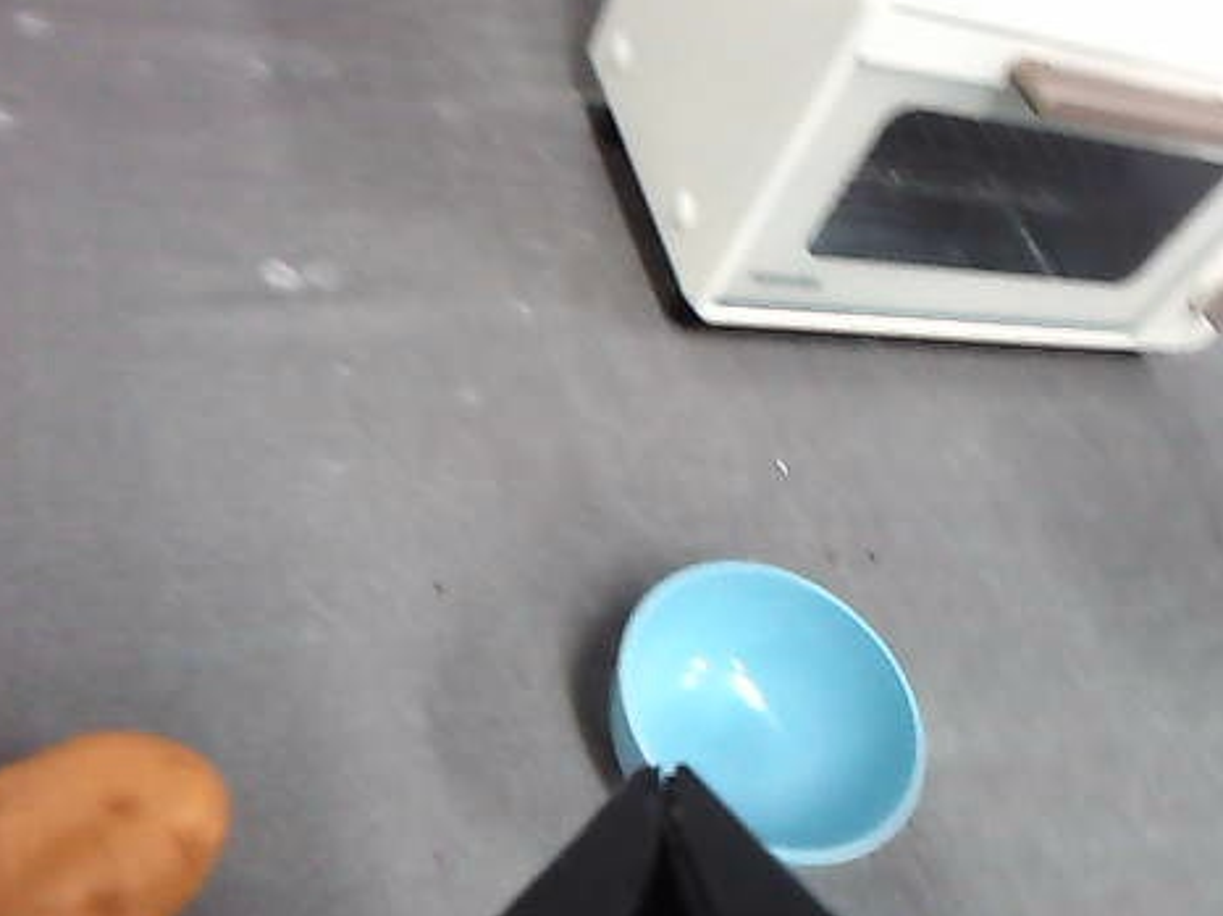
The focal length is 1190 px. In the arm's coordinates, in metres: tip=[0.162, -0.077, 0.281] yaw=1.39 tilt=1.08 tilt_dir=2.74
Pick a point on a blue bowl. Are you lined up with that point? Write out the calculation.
Blue bowl: at (757, 683)
Going straight down, the gripper lands: below the picture
Error right in the picture ≈ 0.140 m
Error up in the picture ≈ 0.211 m
Picture right, in the arm's axes = (cos(yaw), sin(yaw)) = (cos(1.39), sin(1.39)) = (0.180, 0.984)
Picture up, in the arm's axes = (-sin(yaw), cos(yaw)) = (-0.984, 0.180)
Move = error right × picture right + error up × picture up = 0.140 × (0.180, 0.984) + 0.211 × (-0.984, 0.180) = (-0.182, 0.176) m
Goal = tip + move = (0.162, -0.077) + (-0.182, 0.176) = (-0.020, 0.099) m
Distance to move = √((-0.182)² + 0.176²) = 0.253 m
Lined up (within 0.02 m)? 0.253 ≥ 0.02, so no
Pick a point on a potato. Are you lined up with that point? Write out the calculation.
Potato: at (80, 846)
Going straight down, the gripper lands: below the picture
Error right in the picture ≈ -0.079 m
Error up in the picture ≈ 0.087 m
Picture right, in the arm's axes = (cos(yaw), sin(yaw)) = (cos(1.39), sin(1.39)) = (0.180, 0.984)
Picture up, in the arm's axes = (-sin(yaw), cos(yaw)) = (-0.984, 0.180)
Move = error right × picture right + error up × picture up = -0.079 × (0.180, 0.984) + 0.087 × (-0.984, 0.180) = (-0.100, -0.062) m
Goal = tip + move = (0.162, -0.077) + (-0.100, -0.062) = (0.062, -0.139) m
Distance to move = √((-0.100)² + (-0.062)²) = 0.118 m
Lined up (within 0.02 m)? 0.118 ≥ 0.02, so no
